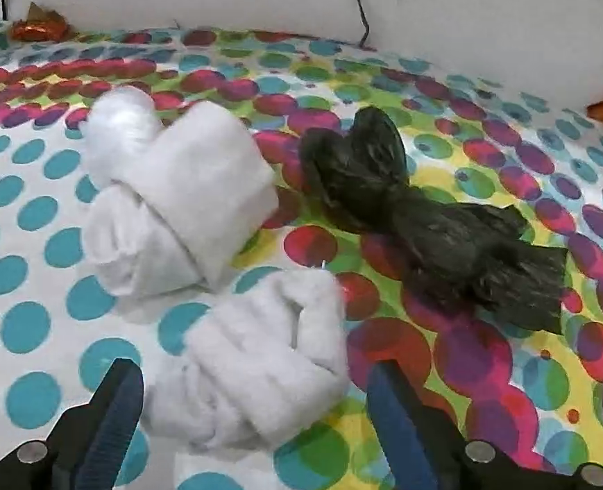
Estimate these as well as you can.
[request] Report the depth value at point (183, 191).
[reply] The distance between the lens and point (183, 191) is 14.3cm.
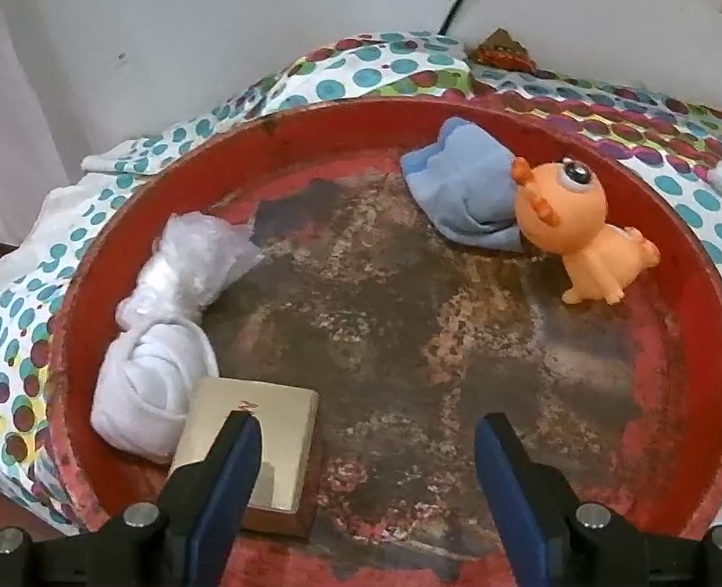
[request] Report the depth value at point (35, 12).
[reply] The distance between the lens and point (35, 12) is 52.2cm.
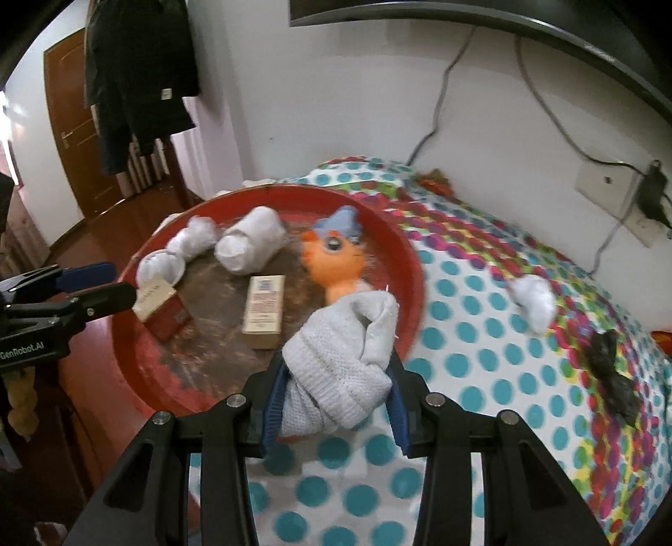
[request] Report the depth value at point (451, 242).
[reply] The distance between the lens and point (451, 242) is 31.2cm.
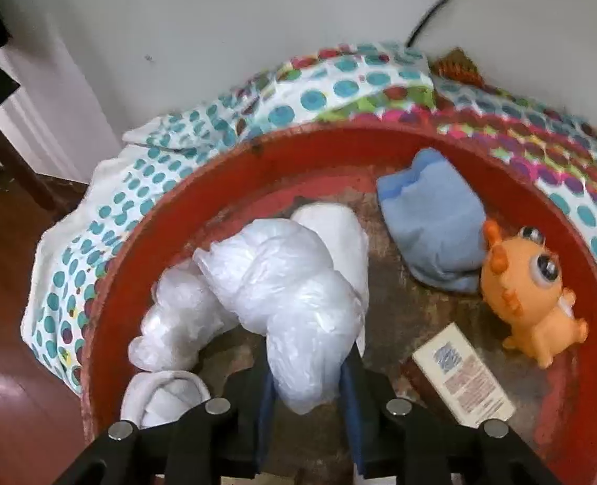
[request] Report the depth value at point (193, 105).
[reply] The distance between the lens and point (193, 105) is 55.4cm.
